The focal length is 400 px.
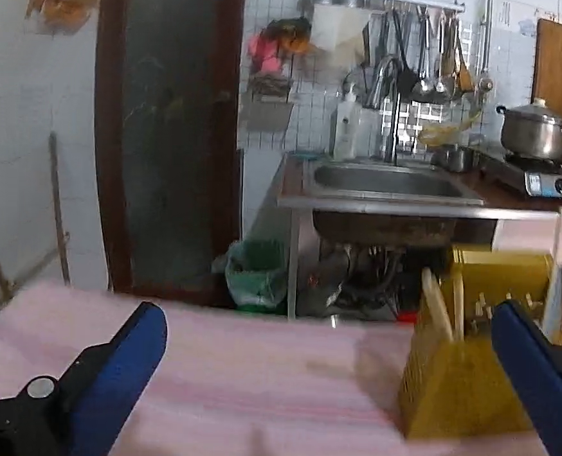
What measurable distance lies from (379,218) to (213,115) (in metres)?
0.812

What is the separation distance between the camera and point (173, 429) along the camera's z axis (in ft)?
1.049

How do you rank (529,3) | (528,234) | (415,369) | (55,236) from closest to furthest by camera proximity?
(415,369)
(528,234)
(529,3)
(55,236)

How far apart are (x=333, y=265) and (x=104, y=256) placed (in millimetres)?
1074

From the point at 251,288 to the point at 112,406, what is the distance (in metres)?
1.233

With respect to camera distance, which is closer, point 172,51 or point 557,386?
point 557,386

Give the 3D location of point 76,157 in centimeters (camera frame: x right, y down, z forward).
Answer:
(-92.9, -29.4, 160.1)

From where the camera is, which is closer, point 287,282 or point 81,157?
point 287,282

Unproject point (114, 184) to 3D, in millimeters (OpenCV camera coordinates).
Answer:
(-742, -178, 1645)

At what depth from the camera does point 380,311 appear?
1418 mm

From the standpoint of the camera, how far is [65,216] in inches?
66.97

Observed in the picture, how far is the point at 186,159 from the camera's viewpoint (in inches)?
63.02

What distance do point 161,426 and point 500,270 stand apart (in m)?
0.339

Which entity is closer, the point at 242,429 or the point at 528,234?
the point at 242,429

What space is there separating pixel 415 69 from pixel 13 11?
1563 millimetres

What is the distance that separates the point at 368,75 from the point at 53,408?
144.9cm

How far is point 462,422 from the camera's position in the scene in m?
0.299

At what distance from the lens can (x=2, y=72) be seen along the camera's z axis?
113.0 cm

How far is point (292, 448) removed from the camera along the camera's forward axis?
311mm

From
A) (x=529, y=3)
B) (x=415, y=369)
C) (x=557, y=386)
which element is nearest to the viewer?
(x=557, y=386)

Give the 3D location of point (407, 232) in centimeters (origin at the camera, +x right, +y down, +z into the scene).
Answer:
(36.4, 1.7, 110.5)

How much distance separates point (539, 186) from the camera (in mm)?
1017

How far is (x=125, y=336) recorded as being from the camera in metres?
0.095
